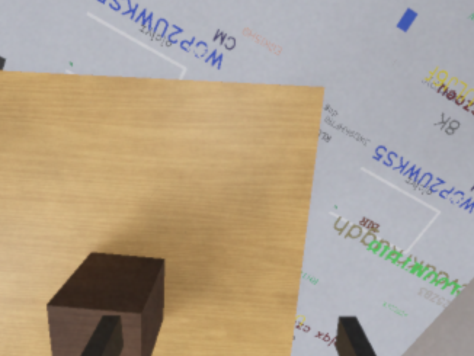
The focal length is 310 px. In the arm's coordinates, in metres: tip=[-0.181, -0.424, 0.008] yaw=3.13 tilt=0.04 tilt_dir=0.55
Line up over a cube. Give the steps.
Cube: pixel (109, 295)
Where the gripper would land: (234, 249)
Error right in the picture: about -0.064 m
Error up in the picture: about -0.007 m
Picture right, in the arm's axes = (cos(yaw), sin(yaw)) = (cos(3.13), sin(3.13)) = (-1.000, 0.012)
Picture up, in the arm's axes = (-sin(yaw), cos(yaw)) = (-0.012, -1.000)
Move = error right * picture right + error up * picture up = -0.064 * (-1.000, 0.012) + (-0.007) * (-0.012, -1.000) = (0.064, 0.006) m
Target = tip + move = (-0.181, -0.424) + (0.064, 0.006) = (-0.117, -0.418) m
Distance to move = sqrt(0.064^2 + 0.006^2) = 0.064 m
Lined up to begin with (within 0.02 m)? 0.064 >= 0.02, so no
